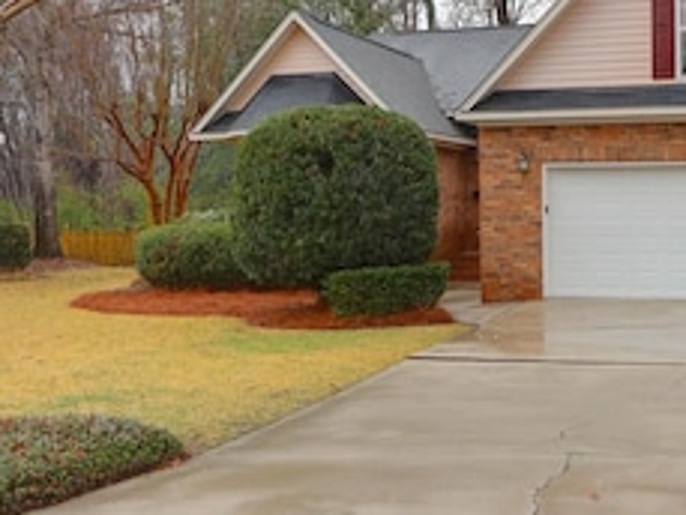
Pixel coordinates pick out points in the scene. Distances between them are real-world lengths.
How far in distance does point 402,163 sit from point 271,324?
8.35ft

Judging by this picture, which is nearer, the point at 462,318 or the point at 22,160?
the point at 462,318

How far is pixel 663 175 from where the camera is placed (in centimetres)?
1492

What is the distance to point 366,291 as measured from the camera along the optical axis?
13.8m

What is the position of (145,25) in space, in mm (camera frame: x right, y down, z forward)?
(-4340, -5211, 26147)

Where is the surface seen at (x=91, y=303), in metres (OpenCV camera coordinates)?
(-3.58, 0.65, 17.26)

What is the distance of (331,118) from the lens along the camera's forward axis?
1380 cm

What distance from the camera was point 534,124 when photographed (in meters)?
15.3

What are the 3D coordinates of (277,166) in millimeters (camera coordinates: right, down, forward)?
(-758, -1104, 13891)

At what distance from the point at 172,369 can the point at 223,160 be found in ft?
60.5

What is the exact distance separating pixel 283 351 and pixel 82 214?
19334 mm

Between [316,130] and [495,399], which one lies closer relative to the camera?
[495,399]

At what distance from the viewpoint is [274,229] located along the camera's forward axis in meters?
14.0

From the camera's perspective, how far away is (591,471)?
246 inches

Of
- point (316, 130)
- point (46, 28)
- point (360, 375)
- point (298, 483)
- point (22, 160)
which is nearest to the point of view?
point (298, 483)

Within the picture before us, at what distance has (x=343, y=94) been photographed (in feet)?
59.5

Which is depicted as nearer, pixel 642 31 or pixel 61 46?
pixel 642 31

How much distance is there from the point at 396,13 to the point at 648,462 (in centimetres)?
2663

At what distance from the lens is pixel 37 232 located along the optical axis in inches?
1015

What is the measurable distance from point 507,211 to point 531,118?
136 cm

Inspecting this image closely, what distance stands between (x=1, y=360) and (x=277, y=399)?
4018 mm

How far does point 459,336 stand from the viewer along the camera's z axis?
12.3 metres

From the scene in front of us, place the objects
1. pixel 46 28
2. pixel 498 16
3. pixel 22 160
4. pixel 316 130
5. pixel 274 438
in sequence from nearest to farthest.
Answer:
pixel 274 438
pixel 316 130
pixel 46 28
pixel 498 16
pixel 22 160
